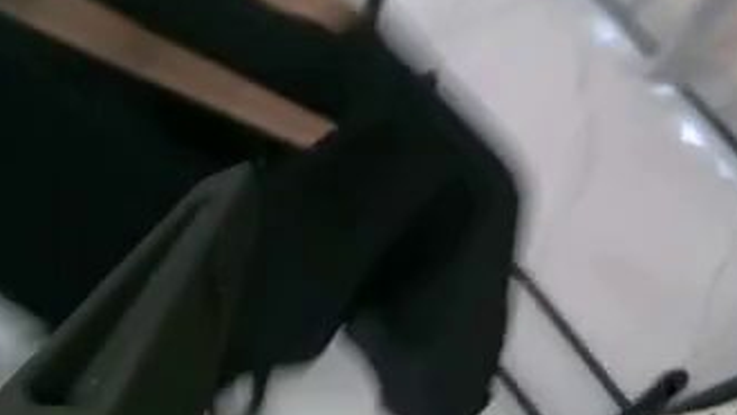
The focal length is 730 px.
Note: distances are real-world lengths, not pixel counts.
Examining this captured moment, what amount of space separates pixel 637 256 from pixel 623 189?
0.145 m

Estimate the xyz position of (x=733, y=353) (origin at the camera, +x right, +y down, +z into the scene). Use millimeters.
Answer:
(670, 269, 1253)

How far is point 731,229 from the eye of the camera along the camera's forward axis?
1377 mm

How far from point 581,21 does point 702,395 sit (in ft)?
3.188

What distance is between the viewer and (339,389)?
44.68 inches

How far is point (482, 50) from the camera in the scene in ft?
4.871

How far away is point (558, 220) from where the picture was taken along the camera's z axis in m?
1.328

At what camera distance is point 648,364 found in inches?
48.13

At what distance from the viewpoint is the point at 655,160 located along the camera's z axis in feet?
4.685

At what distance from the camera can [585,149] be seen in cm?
141.2

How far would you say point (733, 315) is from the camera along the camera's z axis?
1291mm

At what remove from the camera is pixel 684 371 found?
1197 mm

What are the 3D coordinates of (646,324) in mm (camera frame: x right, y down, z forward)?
(501, 211, 1257)

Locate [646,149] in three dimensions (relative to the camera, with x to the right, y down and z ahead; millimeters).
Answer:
(574, -121, 1437)
